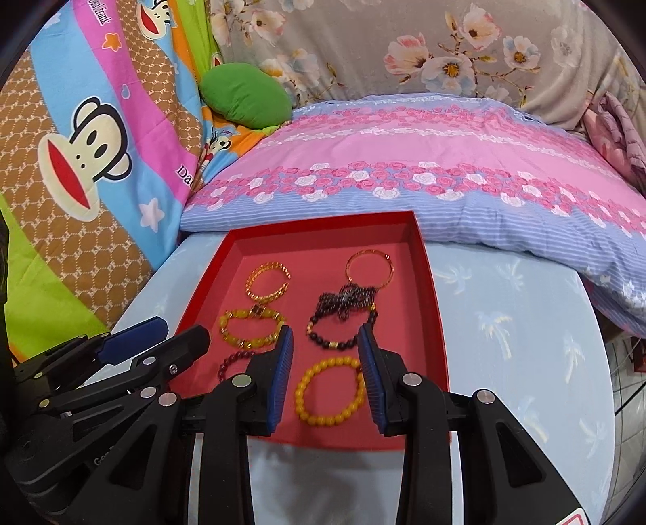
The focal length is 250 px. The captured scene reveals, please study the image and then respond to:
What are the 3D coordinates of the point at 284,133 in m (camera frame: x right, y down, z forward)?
(-0.122, -0.429, 0.684)

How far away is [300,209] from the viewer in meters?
0.343

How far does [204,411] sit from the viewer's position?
6.6 centimetres

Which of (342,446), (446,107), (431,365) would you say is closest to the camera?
(342,446)

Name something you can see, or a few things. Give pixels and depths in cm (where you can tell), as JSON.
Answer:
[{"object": "thin gold bangle", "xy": [370, 268]}, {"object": "red tray", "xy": [434, 306], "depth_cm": 18.3}, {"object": "black bead bracelet", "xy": [341, 318]}, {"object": "yellow bead bracelet", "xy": [329, 391]}]

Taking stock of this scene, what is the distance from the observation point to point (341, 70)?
75.2cm

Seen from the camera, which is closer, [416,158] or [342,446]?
[342,446]

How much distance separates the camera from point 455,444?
139 mm

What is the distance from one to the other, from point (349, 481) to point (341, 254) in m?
0.250

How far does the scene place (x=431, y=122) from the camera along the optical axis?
56.4cm

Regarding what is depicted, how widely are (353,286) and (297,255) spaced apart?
9.6 centimetres

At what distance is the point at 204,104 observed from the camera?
23.90 inches

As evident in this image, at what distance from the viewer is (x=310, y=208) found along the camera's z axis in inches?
13.35

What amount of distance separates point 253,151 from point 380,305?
57.0 centimetres

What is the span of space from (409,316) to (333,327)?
0.248 ft

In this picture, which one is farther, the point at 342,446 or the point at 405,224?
the point at 405,224

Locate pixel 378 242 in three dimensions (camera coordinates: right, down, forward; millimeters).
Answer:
(68, -36, 308)

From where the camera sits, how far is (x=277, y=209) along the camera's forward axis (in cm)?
35.8
